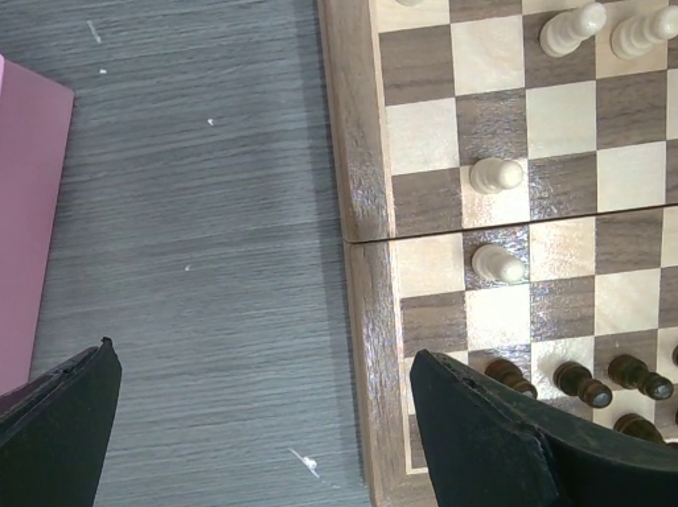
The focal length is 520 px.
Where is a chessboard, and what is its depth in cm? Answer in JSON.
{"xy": [444, 83], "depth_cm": 22.2}
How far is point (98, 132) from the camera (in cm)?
25.0
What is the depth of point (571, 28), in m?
0.199
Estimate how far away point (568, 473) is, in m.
0.073
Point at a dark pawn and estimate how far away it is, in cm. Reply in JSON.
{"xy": [574, 378], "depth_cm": 24.2}
